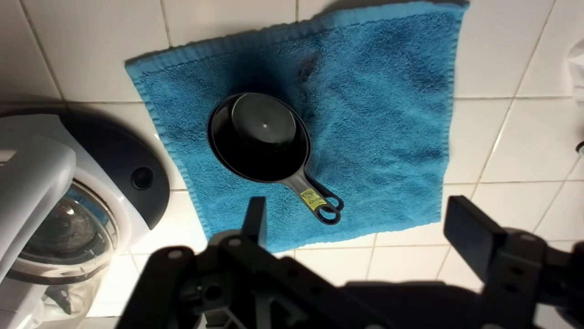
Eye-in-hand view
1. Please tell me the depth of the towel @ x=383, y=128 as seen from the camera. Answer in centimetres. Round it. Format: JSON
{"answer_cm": 34}
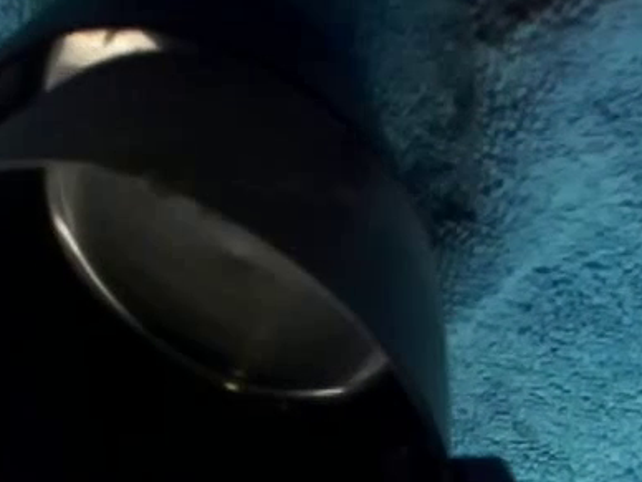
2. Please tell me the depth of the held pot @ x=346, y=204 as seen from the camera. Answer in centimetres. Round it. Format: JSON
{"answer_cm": 16}
